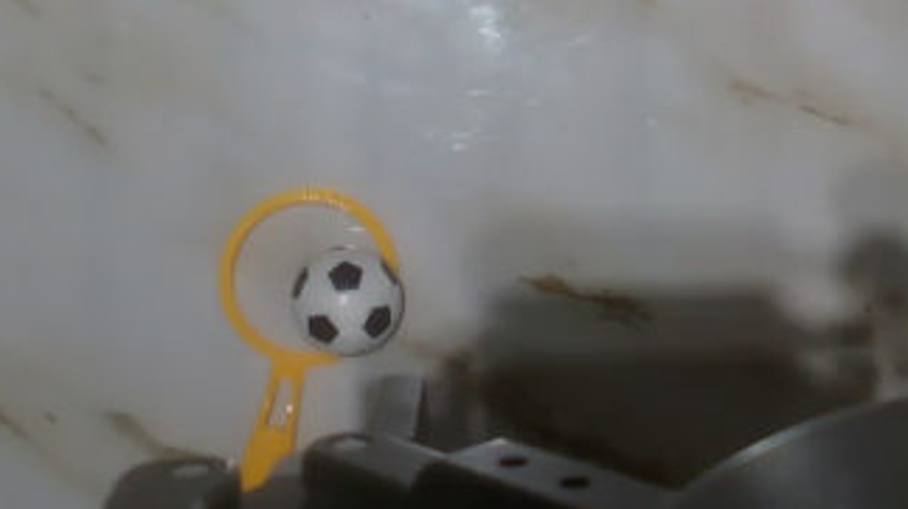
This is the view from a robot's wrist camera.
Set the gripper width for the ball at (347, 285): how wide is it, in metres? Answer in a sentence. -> The true width of the ball at (347, 285) is 0.035 metres.
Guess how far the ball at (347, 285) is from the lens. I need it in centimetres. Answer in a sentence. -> The ball at (347, 285) lies at roughly 39.8 centimetres from the camera.
